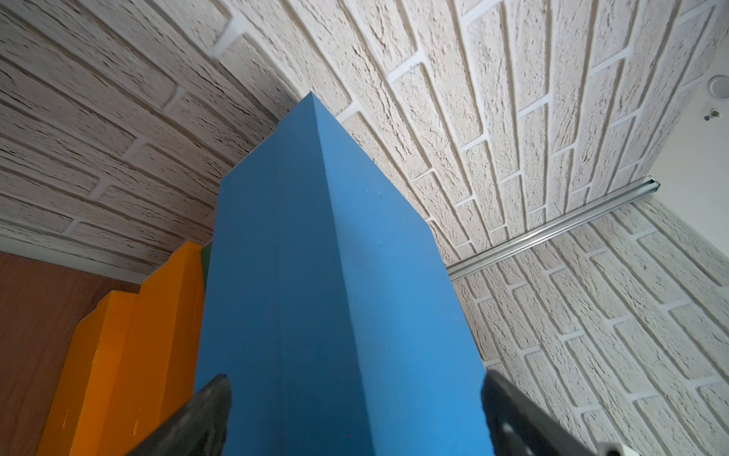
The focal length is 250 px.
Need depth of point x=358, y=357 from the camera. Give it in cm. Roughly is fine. 11 cm
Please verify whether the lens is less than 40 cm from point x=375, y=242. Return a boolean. true
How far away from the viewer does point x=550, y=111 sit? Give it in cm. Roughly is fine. 40 cm
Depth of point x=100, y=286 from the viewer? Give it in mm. 420 mm
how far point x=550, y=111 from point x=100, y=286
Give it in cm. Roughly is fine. 77 cm
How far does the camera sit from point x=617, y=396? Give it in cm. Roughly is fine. 52 cm
